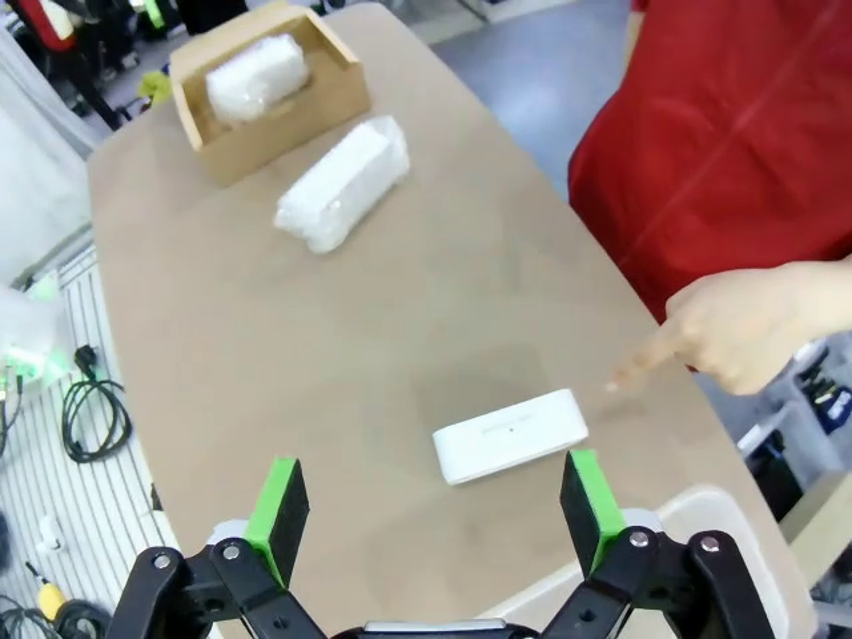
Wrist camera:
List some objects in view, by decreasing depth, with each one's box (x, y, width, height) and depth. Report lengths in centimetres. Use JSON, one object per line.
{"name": "black coiled cable", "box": [61, 345, 71, 118], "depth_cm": 65.1}
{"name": "bubble wrapped package", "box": [206, 35, 104, 90], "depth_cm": 59.1}
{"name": "open cardboard box", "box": [170, 1, 200, 184], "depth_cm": 57.9}
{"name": "bubble wrapped package", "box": [274, 116, 136, 138], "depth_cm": 50.5}
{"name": "white rectangular box", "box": [433, 389, 155, 96], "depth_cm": 41.2}
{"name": "white plastic tray", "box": [479, 486, 310, 153], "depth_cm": 35.1}

